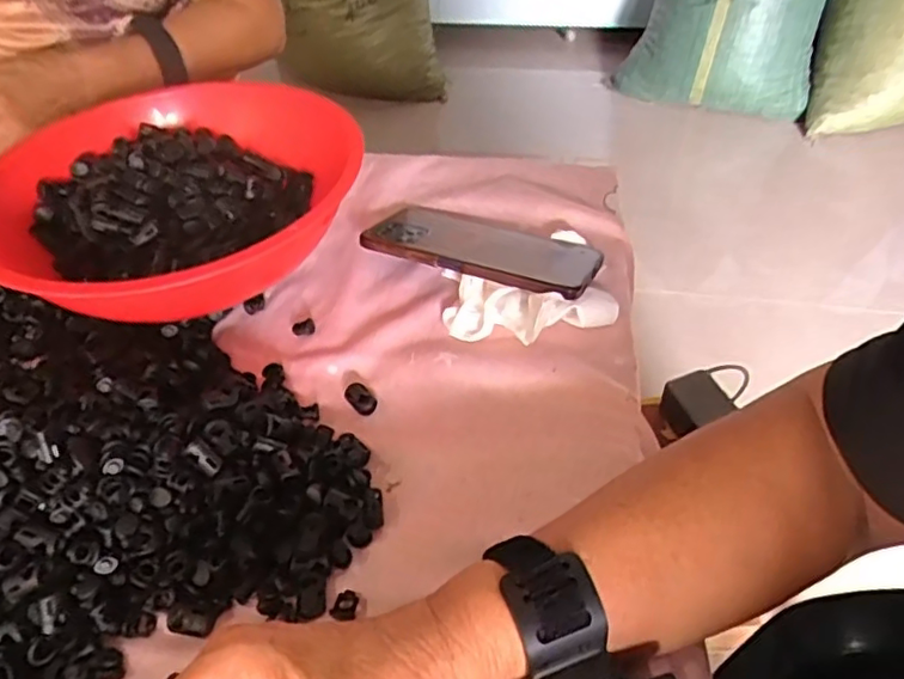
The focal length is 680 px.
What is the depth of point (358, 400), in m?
0.410
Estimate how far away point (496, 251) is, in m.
0.488
